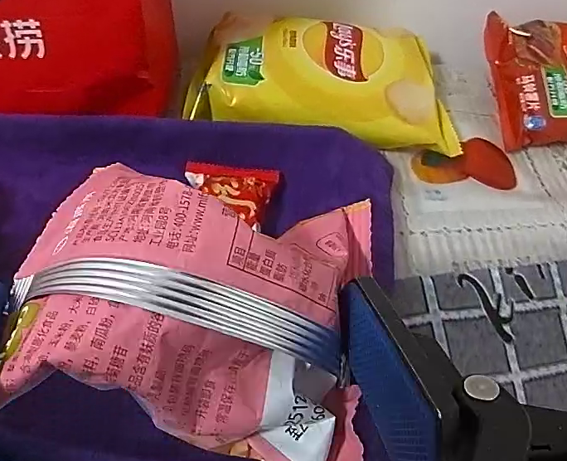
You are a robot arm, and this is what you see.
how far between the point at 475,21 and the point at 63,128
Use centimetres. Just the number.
35.7
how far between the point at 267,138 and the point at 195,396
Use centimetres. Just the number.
23.1
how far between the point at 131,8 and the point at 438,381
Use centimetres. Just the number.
25.1
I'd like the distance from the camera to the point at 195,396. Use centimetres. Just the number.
9.0
